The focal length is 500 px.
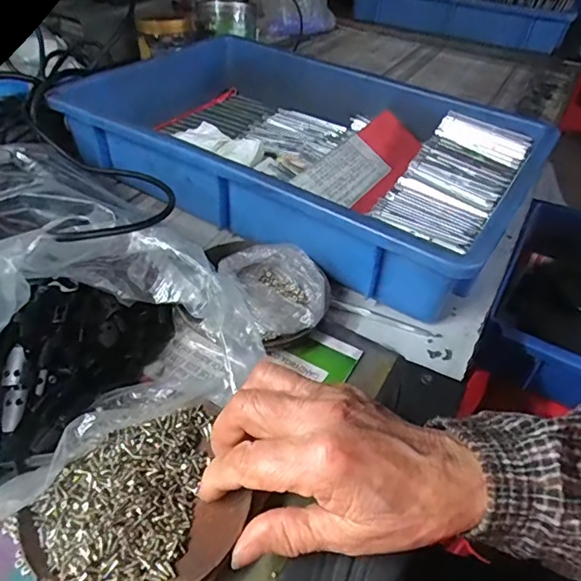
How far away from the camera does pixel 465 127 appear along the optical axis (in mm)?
544

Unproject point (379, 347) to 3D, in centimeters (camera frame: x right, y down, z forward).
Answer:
(6.6, 4.3, 36.9)

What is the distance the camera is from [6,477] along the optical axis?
0.250 meters

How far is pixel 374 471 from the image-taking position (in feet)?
0.714

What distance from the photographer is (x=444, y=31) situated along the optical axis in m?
1.006

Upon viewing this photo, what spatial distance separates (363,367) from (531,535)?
0.480 feet

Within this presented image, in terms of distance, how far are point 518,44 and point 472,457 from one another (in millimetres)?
997

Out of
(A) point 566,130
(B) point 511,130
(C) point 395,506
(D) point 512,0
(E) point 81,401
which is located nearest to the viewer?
(C) point 395,506

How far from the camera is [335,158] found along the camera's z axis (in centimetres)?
49.4

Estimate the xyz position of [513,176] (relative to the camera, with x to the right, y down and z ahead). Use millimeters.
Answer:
(219, -112, 486)

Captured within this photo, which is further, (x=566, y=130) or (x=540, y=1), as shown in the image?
(x=566, y=130)

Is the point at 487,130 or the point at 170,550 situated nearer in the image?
the point at 170,550

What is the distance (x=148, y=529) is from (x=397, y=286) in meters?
0.236

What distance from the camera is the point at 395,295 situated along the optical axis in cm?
38.7

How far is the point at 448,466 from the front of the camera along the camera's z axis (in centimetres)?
23.2

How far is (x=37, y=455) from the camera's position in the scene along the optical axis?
259 millimetres

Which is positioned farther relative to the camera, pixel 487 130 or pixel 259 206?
pixel 487 130

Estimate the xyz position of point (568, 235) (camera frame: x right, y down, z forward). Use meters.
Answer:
(0.367, -0.073, 0.657)

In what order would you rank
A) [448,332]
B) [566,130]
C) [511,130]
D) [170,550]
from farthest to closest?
[566,130], [511,130], [448,332], [170,550]

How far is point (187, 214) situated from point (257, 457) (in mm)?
300

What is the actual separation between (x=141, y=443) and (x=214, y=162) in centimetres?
22.9

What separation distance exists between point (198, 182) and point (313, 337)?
6.99 inches

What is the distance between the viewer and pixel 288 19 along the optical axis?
0.918 meters
